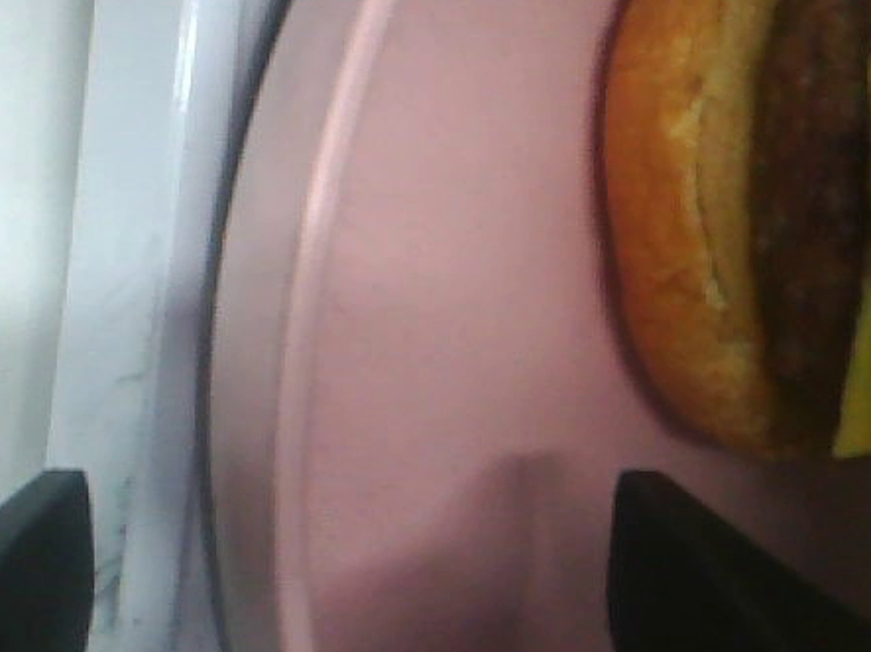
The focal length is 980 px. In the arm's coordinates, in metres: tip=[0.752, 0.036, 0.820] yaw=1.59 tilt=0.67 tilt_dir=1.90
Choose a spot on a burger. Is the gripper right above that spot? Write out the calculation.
Burger: at (799, 144)
Where the gripper would land: (323, 517)
Error right in the picture ≈ 0.057 m
Error up in the picture ≈ 0.048 m
Picture right, in the arm's axes = (cos(yaw), sin(yaw)) = (cos(1.59), sin(1.59)) = (-0.019, 1.000)
Picture up, in the arm's axes = (-sin(yaw), cos(yaw)) = (-1.000, -0.019)
Move = error right * picture right + error up * picture up = 0.057 * (-0.019, 1.000) + 0.048 * (-1.000, -0.019) = (-0.049, 0.056) m
Goal = tip + move = (0.752, 0.036) + (-0.049, 0.056) = (0.703, 0.092) m
Distance to move = sqrt((-0.049)^2 + 0.056^2) = 0.074 m
Lined up (within 0.02 m)? 0.074 >= 0.02, so no
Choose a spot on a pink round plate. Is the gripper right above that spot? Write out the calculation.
Pink round plate: at (415, 342)
Where the gripper would land: (323, 517)
Error right in the picture ≈ 0.018 m
Error up in the picture ≈ 0.021 m
Picture right, in the arm's axes = (cos(yaw), sin(yaw)) = (cos(1.59), sin(1.59)) = (-0.019, 1.000)
Picture up, in the arm's axes = (-sin(yaw), cos(yaw)) = (-1.000, -0.019)
Move = error right * picture right + error up * picture up = 0.018 * (-0.019, 1.000) + 0.021 * (-1.000, -0.019) = (-0.021, 0.018) m
Goal = tip + move = (0.752, 0.036) + (-0.021, 0.018) = (0.731, 0.054) m
Distance to move = sqrt((-0.021)^2 + 0.018^2) = 0.028 m
Lined up (within 0.02 m)? 0.028 >= 0.02, so no
